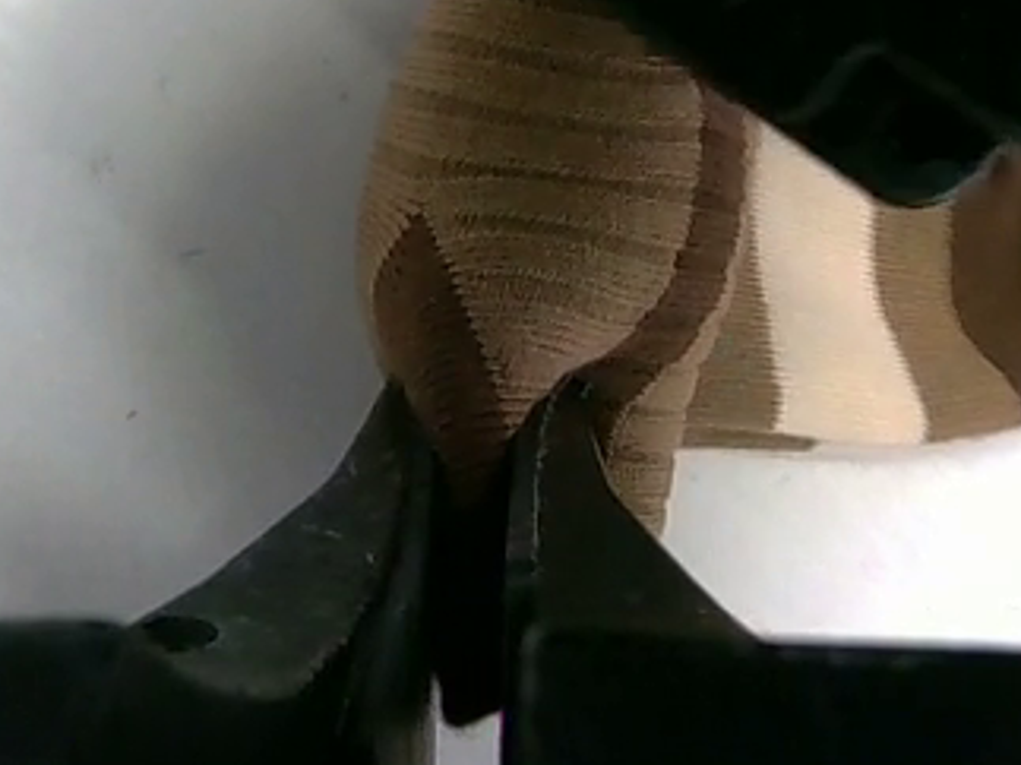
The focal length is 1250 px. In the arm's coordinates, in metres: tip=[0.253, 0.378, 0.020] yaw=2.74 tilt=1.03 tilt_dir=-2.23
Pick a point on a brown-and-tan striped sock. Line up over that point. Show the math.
Brown-and-tan striped sock: pixel (580, 216)
Where the gripper would land: (455, 401)
Offset right in the image ≈ 0.000 m
Offset up in the image ≈ 0.018 m
Image right, in the arm's axes = (cos(yaw), sin(yaw)) = (cos(2.74), sin(2.74)) = (-0.920, 0.391)
Image up, in the arm's axes = (-sin(yaw), cos(yaw)) = (-0.391, -0.920)
Move = offset right · image right + offset up · image up = 0.000 · (-0.920, 0.391) + 0.018 · (-0.391, -0.920) = (-0.007, -0.017) m
Target = tip + move = (0.253, 0.378) + (-0.007, -0.017) = (0.246, 0.361) m
Distance to move = √((-0.007)² + (-0.017)²) = 0.018 m
Lined up before the move (within 0.02 m)? 0.018 < 0.02, so yes
